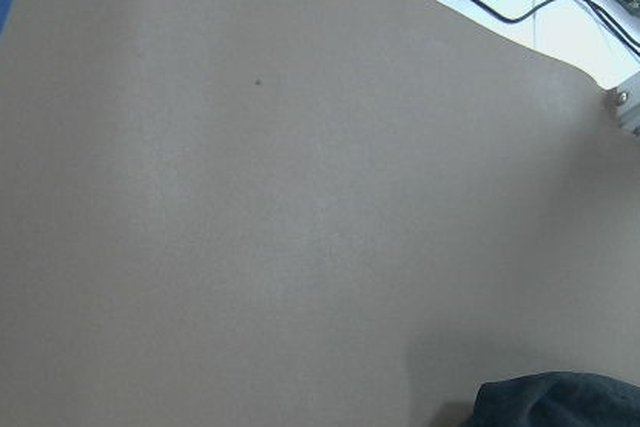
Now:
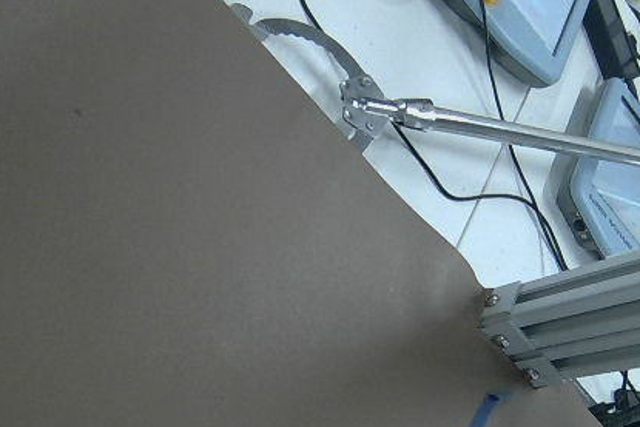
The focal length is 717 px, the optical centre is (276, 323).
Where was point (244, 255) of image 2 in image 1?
[425, 145]
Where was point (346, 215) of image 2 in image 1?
[479, 75]
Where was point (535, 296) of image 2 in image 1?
out of view
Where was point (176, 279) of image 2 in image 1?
[390, 188]
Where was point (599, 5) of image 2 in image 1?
out of view
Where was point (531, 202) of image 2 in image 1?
out of view
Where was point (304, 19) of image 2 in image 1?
out of view
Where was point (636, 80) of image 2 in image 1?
out of view
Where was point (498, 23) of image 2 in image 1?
out of view
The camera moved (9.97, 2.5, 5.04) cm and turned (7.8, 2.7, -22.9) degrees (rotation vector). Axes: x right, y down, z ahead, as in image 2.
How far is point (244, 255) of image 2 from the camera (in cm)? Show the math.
Match in image 1: (425, 145)
Lens distortion: small
Without the rotation = (425, 145) rotated by (-7.8, -2.7, 22.9) degrees = (425, 307)
Disparity in x = 425 - 244 = 181 px
Pixels from centre = 425 - 276 = 149 px
Depth = (focal length × move right - pixels from centre × move ahead) / disparity = (717 × 9.97 - 149 × 5.04) / 181 = (7148.49 - 750.96) / 181 = 6397.53 / 181 = 35.3 cm
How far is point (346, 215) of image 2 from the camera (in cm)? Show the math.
Match in image 1: (479, 75)
Lens distortion: small
Without the rotation = (479, 75) rotated by (-7.8, -2.7, 22.9) degrees = (496, 267)
Disparity in x = 496 - 346 = 150 px
Pixels from centre = 496 - 276 = 220 px
Depth = (focal length × move right - pixels from centre × move ahead) / disparity = (717 × 9.97 - 220 × 5.04) / 150 = (7148.49 - 1108.8) / 150 = 6039.69 / 150 = 40.3 cm
